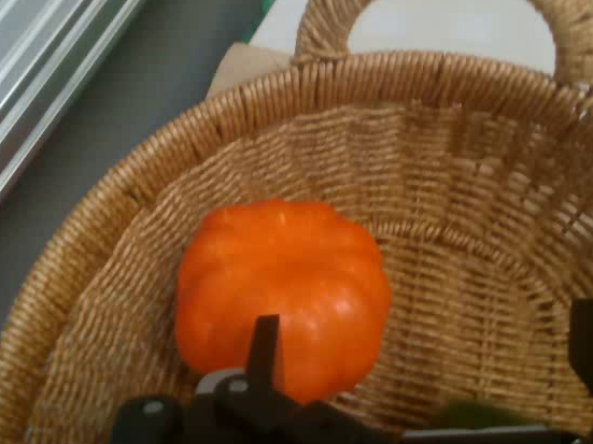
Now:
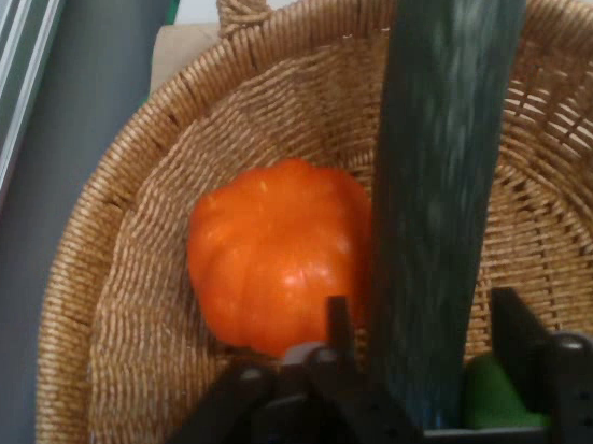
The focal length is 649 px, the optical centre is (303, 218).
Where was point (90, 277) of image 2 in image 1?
[84, 264]
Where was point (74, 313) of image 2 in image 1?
[56, 295]
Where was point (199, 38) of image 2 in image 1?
[268, 62]
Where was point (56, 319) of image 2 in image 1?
[35, 296]
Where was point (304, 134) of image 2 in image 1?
[341, 186]
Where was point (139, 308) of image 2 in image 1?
[122, 311]
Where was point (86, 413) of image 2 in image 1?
[32, 403]
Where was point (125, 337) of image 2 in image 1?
[98, 336]
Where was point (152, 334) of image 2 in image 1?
[125, 343]
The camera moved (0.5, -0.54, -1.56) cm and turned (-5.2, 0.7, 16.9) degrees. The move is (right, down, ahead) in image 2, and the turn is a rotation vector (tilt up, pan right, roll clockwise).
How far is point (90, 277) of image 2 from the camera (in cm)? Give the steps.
Match in image 1: (84, 264)
Lens distortion: small
Without the rotation = (84, 264) rotated by (5.2, -0.7, -16.9) degrees = (91, 269)
Disparity in y = 269 − 277 = -8 px, too small to triangulate
Depth by eye ≈ 26.4 cm
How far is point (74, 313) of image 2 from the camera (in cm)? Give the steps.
Match in image 1: (56, 295)
Lens distortion: small
Without the rotation = (56, 295) rotated by (5.2, -0.7, -16.9) degrees = (74, 306)
Disparity in y = 306 − 313 = -7 px, too small to triangulate
Depth by eye ≈ 25.6 cm
